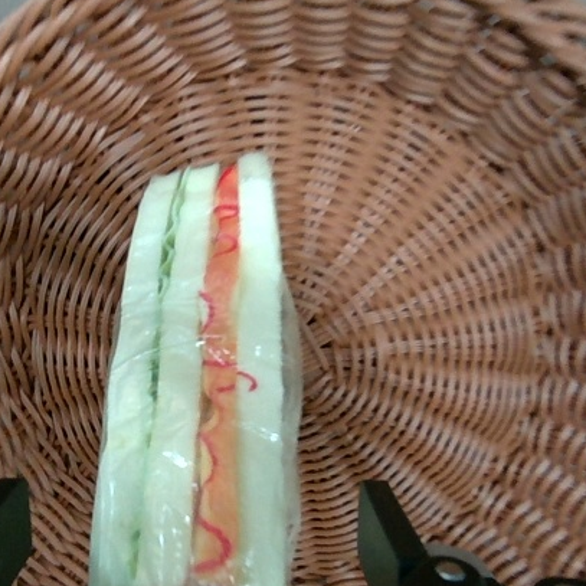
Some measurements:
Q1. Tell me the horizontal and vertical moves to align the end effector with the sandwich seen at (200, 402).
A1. right 0.2 centimetres; up 3.0 centimetres

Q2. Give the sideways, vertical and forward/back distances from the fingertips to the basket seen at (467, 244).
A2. right 10.0 centimetres; up 6.8 centimetres; forward 6.4 centimetres

